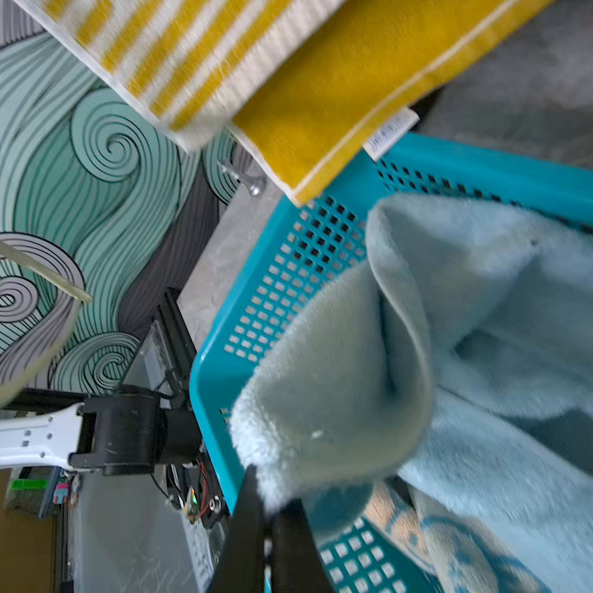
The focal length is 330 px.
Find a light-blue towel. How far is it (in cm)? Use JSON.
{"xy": [494, 332], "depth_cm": 16.2}
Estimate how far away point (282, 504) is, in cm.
7.2
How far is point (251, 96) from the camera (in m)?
0.215
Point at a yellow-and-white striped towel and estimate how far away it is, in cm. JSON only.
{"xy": [211, 64], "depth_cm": 20.2}
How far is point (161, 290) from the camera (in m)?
0.672
